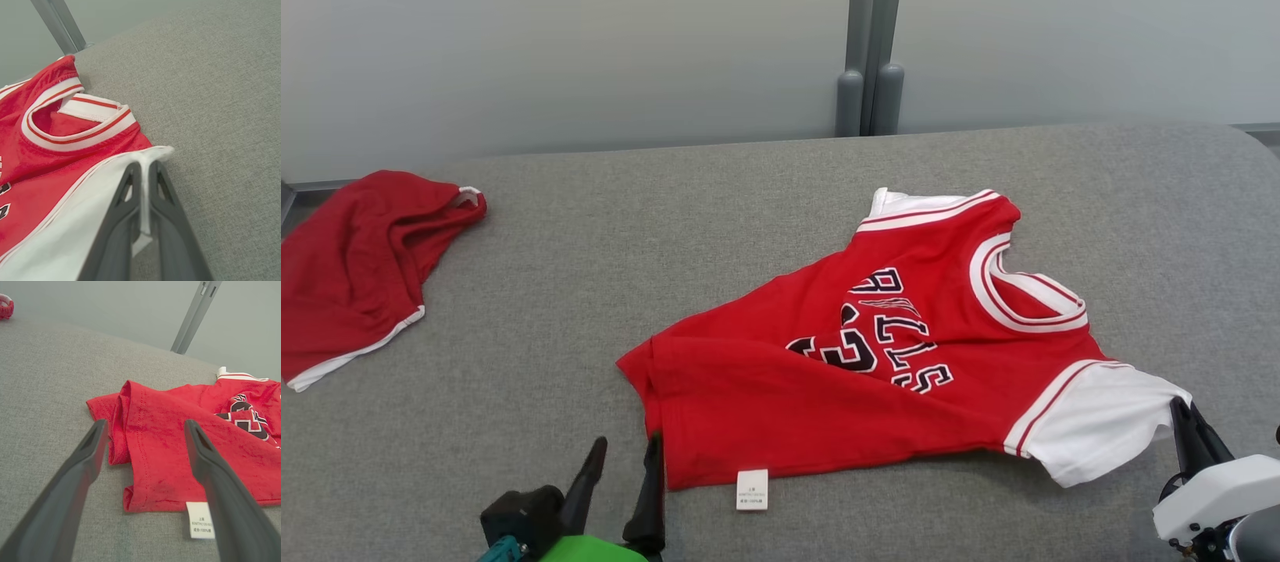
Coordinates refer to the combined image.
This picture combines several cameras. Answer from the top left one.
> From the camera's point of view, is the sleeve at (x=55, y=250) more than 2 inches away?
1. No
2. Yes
2
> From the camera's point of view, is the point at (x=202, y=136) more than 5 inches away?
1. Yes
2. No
1
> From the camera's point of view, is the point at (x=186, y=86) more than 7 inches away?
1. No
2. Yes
2
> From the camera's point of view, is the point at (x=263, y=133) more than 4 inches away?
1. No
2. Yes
2
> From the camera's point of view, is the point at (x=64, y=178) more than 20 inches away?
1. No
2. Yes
1
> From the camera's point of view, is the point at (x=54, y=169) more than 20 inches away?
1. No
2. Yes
1
